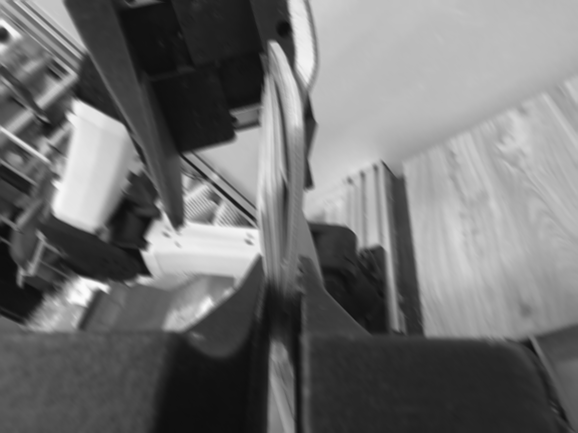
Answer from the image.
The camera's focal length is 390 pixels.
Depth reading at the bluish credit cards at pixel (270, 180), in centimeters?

10.5 cm from the camera.

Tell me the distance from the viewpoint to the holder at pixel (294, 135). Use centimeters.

Somewhere near 10.6 cm.

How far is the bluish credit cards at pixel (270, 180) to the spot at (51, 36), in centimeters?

Straight line: 70.2 cm.

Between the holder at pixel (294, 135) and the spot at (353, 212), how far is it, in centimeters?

About 61.4 cm.

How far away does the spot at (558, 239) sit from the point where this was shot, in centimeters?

Around 42.2 cm.

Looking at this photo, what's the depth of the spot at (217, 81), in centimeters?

Looks like 21.9 cm.

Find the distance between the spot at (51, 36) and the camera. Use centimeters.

The camera is 62.9 cm from the spot at (51, 36).

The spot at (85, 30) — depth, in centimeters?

18.3 cm, roughly.

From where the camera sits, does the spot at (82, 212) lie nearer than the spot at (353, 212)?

Yes

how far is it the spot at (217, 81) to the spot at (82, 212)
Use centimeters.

29.5 cm

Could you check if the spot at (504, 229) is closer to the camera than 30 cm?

No

